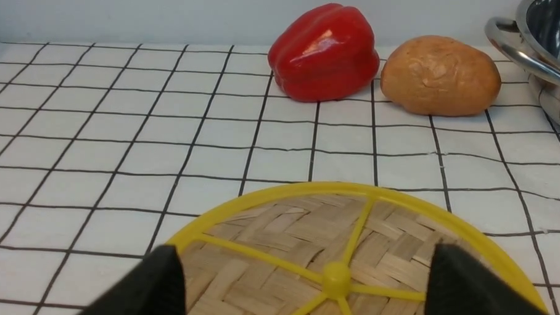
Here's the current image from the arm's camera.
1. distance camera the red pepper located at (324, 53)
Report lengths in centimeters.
I'd estimate 45.0 centimeters.
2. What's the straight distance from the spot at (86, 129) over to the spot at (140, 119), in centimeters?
4.3 centimeters
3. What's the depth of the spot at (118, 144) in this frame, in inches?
Roughly 17.3 inches from the viewpoint.
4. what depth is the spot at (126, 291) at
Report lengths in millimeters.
I'd say 95 millimeters.
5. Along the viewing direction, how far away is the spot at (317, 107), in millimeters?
Approximately 475 millimeters.
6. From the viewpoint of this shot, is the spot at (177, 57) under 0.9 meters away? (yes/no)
Yes
